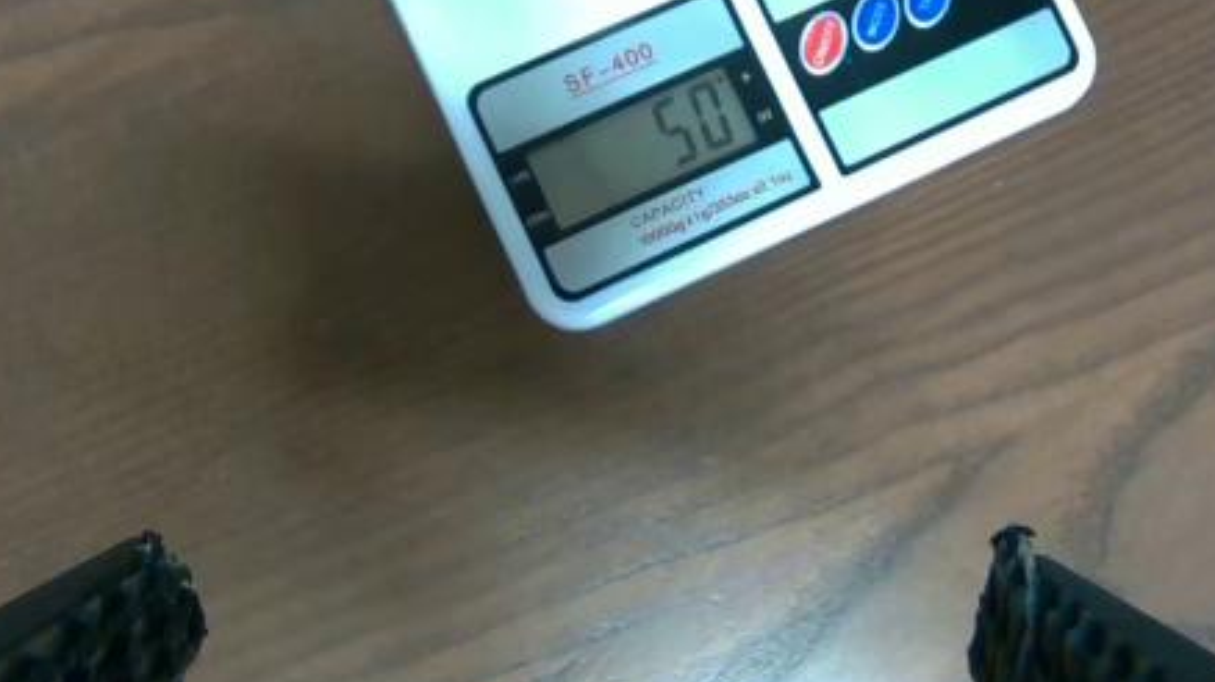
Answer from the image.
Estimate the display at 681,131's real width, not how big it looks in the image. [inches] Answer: 0.8 inches
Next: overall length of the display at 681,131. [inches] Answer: 2.0 inches
